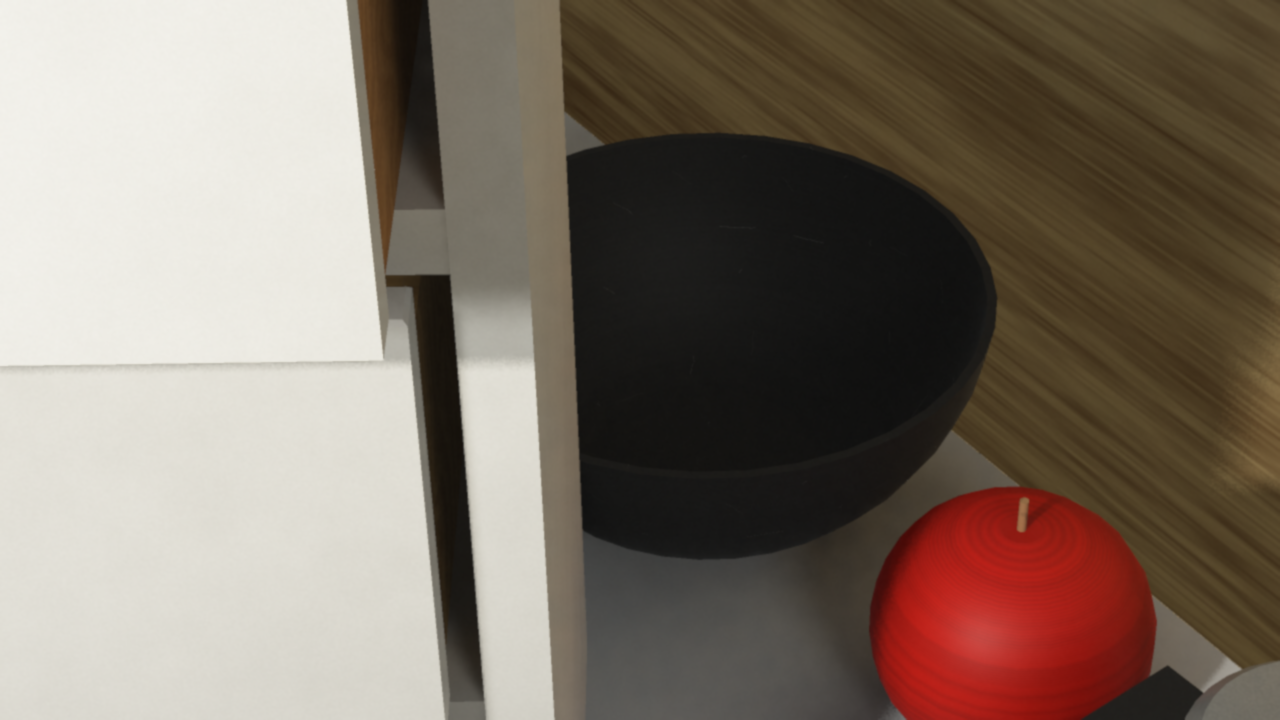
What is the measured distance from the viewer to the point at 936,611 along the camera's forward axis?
0.67 m

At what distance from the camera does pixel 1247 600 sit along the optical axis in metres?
0.98

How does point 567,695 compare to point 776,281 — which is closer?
point 567,695

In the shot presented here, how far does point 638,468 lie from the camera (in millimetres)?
705

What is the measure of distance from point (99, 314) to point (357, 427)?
0.07 metres

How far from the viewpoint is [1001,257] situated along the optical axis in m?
1.03

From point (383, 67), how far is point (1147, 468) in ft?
2.02

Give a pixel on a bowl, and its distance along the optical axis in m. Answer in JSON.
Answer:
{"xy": [760, 339], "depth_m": 0.847}

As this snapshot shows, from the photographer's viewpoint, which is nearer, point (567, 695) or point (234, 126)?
point (234, 126)

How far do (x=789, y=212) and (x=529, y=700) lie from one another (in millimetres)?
338

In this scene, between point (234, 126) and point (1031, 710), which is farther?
point (1031, 710)

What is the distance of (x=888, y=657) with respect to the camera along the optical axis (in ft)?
2.25

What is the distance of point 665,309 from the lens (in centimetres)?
85.0

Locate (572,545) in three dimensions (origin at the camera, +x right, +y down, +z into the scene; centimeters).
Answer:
(-1.7, 4.8, 65.1)

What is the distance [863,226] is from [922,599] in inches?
7.40

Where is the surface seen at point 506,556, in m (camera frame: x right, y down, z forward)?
(-0.027, 0.040, 0.511)

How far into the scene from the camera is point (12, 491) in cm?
48.5

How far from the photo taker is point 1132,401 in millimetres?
994
